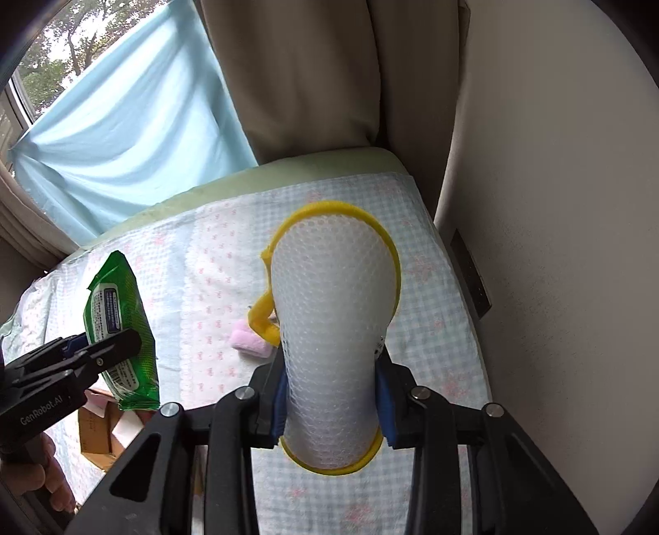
In this image, the depth of the surface at (394, 494) is roughly 10.7 inches.
The nearer to the camera, of the surface at (519, 271) and the surface at (311, 348), is the surface at (311, 348).
Relative to the camera, the surface at (433, 298) sits at a depth of 15.8 inches.
The distance from the camera to the surface at (395, 321) is 15.8 inches.
The surface at (359, 198) appears at a camera distance of 20.6 inches.
